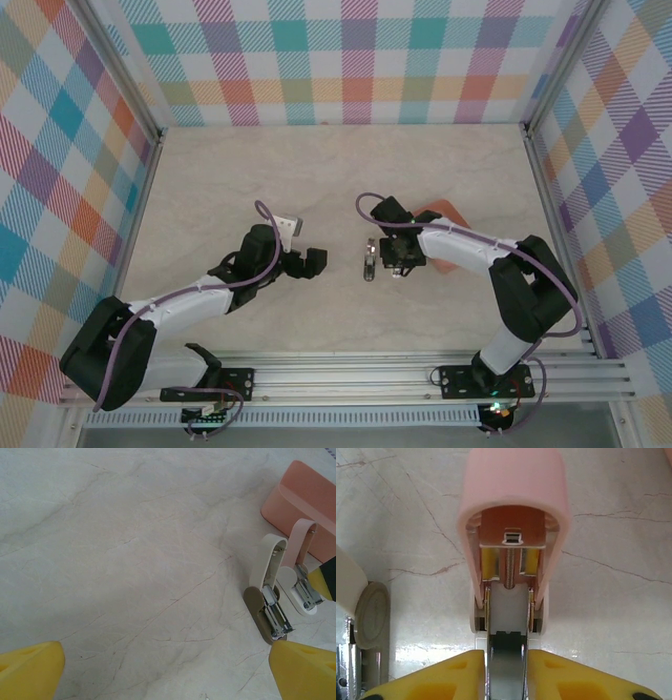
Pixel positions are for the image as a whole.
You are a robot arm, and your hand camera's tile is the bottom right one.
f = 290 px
[request] Estimate the distance from the camera to the pink stapler seen at (514, 483). Report lengths in inches. A rough figure will do. Number only.
[reply] 2
